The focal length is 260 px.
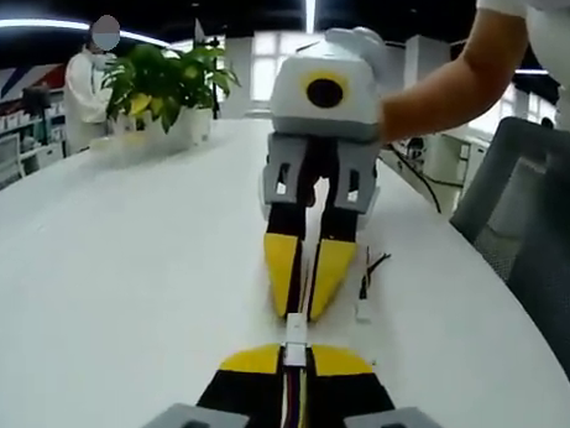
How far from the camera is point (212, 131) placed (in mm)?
1030

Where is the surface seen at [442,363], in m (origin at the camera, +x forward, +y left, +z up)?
(0.116, -0.092, -0.089)

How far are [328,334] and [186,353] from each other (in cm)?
8.7

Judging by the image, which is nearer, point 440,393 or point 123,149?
point 440,393

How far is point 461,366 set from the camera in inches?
4.34

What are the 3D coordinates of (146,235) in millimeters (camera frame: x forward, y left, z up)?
(251, 148, -22)

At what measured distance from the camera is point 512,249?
0.21 m

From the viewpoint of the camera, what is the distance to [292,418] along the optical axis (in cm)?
8.0

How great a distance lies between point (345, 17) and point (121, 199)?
4.99 m

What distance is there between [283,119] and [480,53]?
0.31 metres

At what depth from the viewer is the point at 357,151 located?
0.18 meters

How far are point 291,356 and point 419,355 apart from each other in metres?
0.08

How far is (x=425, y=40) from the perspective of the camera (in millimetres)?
3497

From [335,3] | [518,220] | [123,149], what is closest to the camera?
[518,220]

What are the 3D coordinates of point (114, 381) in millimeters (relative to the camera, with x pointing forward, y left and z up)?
(101, 98, -92)

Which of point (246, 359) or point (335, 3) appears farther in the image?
point (335, 3)

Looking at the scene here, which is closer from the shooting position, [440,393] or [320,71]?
[440,393]

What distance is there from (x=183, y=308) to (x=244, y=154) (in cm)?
50.0

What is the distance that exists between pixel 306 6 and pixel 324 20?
1.913 feet

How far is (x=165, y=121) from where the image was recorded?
0.56m

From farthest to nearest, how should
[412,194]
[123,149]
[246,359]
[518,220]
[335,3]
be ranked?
[335,3] > [123,149] > [412,194] > [518,220] > [246,359]

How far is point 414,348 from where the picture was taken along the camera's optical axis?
130 mm

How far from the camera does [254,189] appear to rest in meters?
0.38
